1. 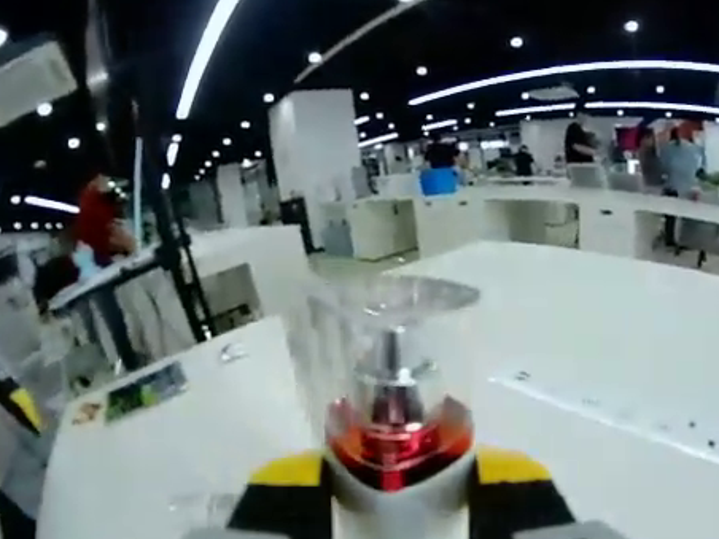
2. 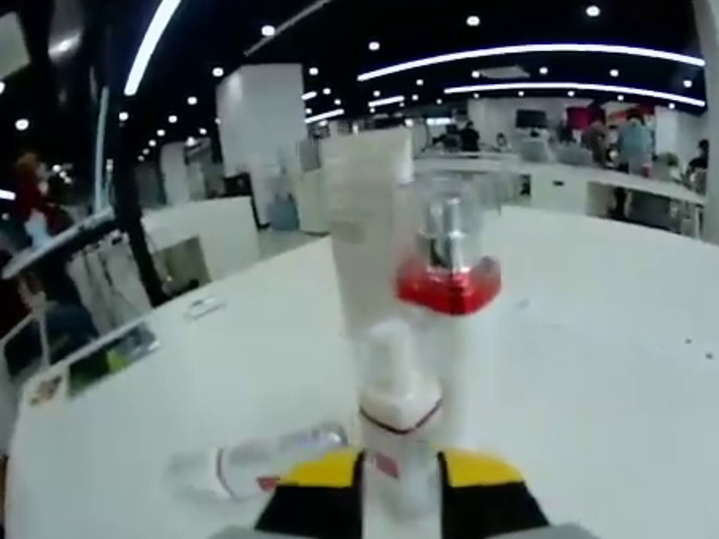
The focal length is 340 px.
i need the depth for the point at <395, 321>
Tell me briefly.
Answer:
It's 0.4 feet away.
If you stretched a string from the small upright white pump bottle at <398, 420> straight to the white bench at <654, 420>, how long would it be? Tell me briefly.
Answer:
approx 0.7 feet
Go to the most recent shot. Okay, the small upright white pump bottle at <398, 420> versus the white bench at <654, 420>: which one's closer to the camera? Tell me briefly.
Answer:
Going with the small upright white pump bottle.
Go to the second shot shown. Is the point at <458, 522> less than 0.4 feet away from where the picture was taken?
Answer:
Yes
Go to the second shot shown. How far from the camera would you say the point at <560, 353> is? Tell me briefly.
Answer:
The point at <560, 353> sits about 0.8 feet away.
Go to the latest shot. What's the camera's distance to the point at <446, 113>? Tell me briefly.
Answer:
Roughly 16.2 feet from the viewpoint.
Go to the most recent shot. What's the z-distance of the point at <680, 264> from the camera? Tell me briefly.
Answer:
Roughly 1.2 feet.
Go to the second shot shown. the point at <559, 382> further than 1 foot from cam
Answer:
No
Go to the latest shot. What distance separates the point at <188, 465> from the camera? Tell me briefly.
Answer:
The depth is 0.5 feet.
